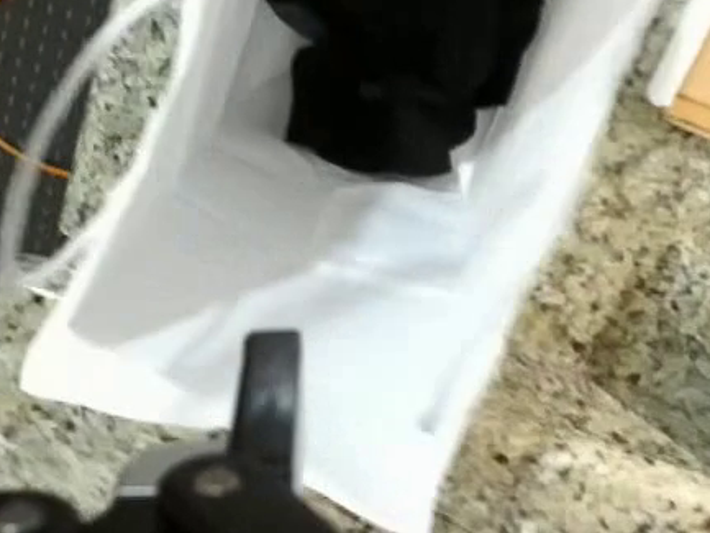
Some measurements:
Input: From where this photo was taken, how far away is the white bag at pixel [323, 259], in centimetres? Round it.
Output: It's about 54 centimetres away.
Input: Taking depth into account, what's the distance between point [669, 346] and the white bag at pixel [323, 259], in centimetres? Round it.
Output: It's about 28 centimetres.
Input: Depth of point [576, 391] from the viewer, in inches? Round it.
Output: Around 28 inches.
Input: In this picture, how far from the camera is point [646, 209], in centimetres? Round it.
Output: 70 centimetres or so.
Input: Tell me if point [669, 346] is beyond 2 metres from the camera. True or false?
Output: False
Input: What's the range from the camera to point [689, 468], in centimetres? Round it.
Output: Roughly 66 centimetres from the viewpoint.
